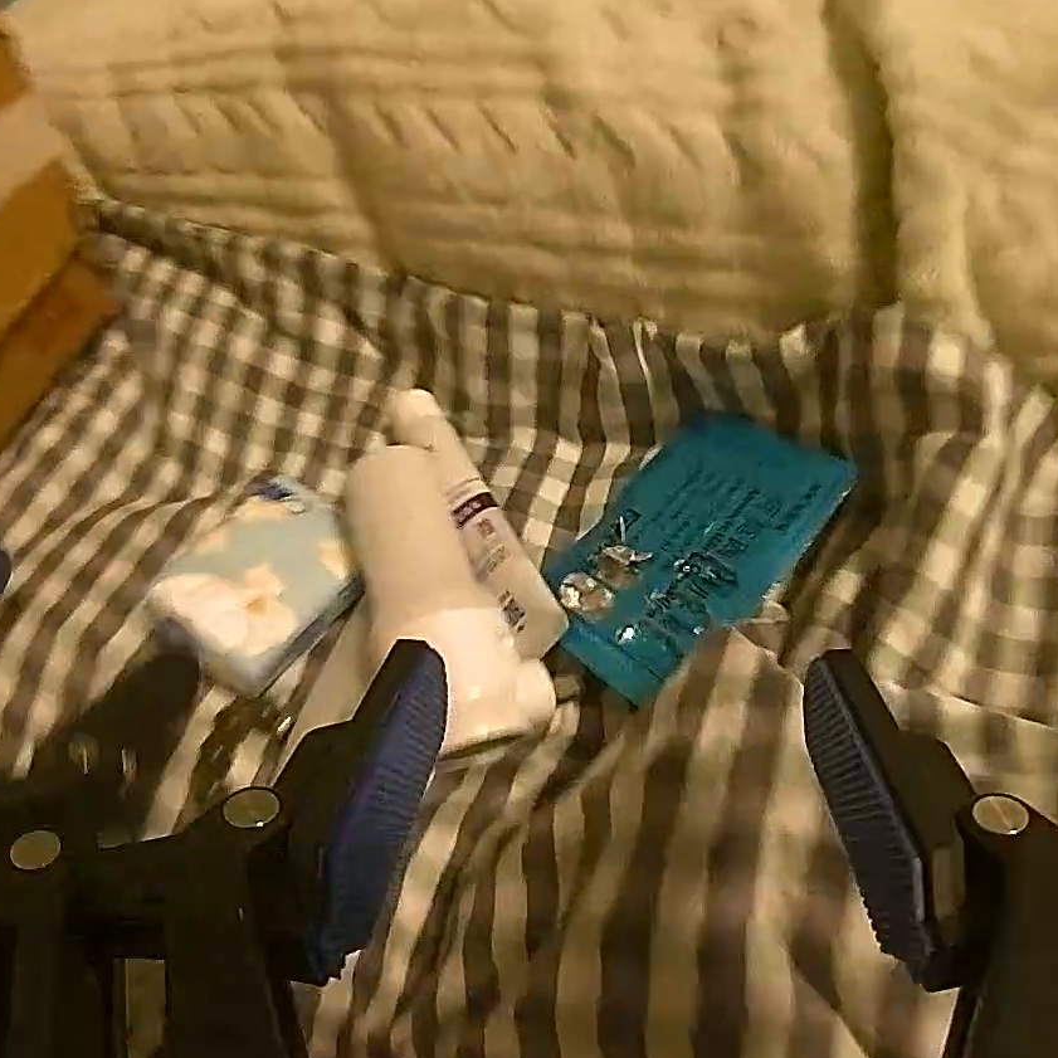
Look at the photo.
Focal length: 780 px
Operator: How long is the blue packet located at (x=715, y=520), measured along its longest visible side?
Robot: ~3.6 inches
Operator: Can you tell how far the white bottle located at (x=498, y=555) is from the camera?
Robot: ~9.2 inches
Operator: Determine the distance from the white bottle located at (x=498, y=555) to the blue packet located at (x=715, y=520).
Robot: ~2.6 inches
